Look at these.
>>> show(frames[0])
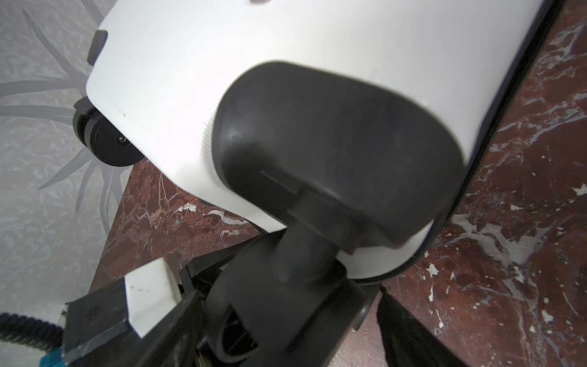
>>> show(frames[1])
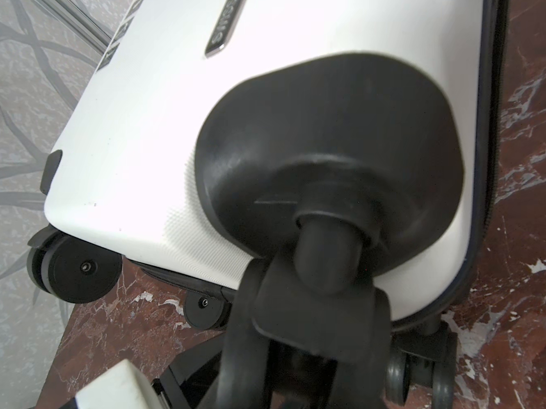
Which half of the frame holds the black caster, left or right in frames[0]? Left.
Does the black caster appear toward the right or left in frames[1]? Right.
